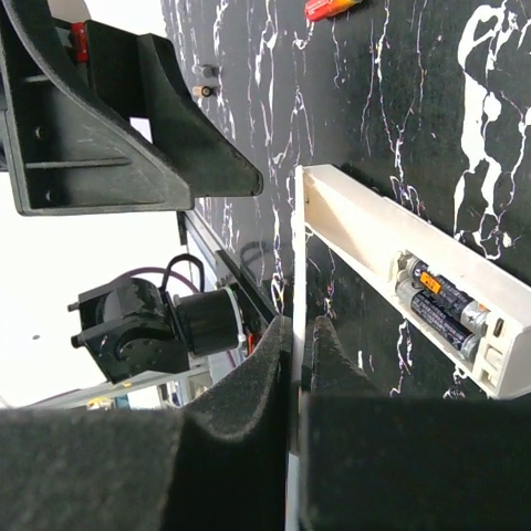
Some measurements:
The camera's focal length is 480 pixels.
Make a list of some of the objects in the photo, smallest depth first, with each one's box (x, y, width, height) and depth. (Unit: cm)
AA battery: [406, 257, 83, 79]; 15.2 cm
AA battery: [396, 279, 84, 82]; 17.8 cm

